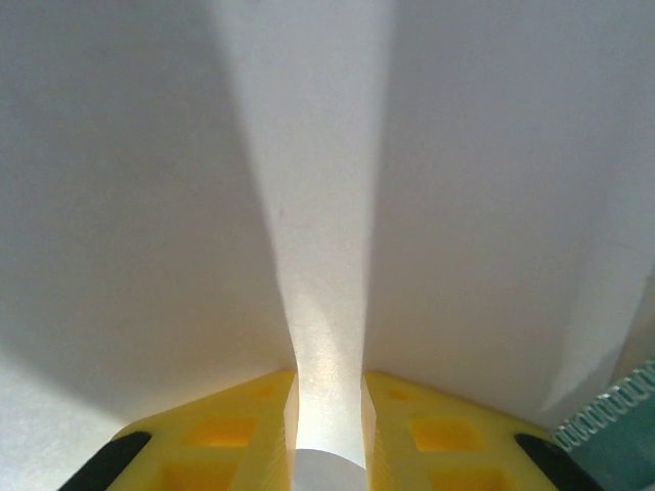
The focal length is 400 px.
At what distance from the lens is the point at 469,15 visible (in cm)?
5.3

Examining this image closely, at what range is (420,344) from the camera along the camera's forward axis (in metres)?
0.08

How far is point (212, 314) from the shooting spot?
0.09 metres

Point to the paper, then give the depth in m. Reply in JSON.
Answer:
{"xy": [318, 205], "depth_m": 0.075}

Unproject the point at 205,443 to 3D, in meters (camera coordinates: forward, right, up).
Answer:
(0.067, -0.020, -0.033)

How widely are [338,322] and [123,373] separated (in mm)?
57

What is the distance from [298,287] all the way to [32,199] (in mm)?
57

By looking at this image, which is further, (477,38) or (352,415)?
(352,415)

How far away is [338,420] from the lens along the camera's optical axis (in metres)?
0.10

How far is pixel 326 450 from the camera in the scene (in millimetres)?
106

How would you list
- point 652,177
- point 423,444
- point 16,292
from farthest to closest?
point 16,292, point 423,444, point 652,177

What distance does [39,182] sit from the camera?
0.260 feet

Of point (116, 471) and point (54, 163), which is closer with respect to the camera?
point (116, 471)

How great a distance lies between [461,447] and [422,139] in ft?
0.17

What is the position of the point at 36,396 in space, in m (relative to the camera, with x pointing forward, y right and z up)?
(0.102, -0.074, -0.039)

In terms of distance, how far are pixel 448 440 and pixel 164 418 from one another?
49mm

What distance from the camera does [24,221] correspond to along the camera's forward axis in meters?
0.08

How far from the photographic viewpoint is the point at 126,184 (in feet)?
0.26
